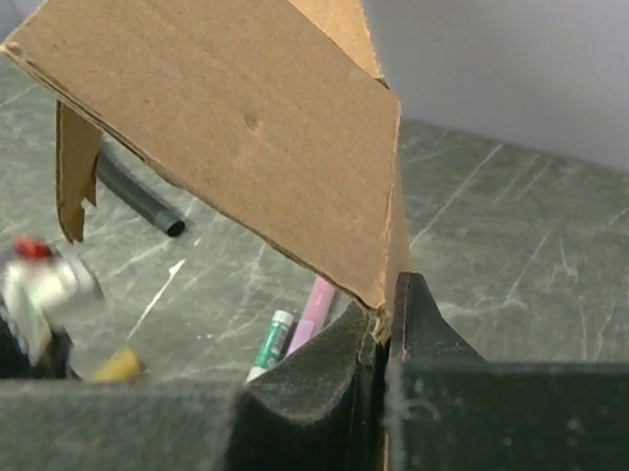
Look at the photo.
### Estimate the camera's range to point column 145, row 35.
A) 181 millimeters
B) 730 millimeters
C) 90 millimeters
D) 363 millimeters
C

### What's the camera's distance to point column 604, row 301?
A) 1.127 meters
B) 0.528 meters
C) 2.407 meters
B

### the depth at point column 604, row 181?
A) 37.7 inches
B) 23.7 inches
B

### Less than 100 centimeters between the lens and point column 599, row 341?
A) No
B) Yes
B

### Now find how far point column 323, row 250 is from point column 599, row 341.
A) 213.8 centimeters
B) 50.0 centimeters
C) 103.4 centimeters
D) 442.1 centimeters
B

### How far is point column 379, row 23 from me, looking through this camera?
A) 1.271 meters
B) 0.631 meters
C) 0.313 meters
B

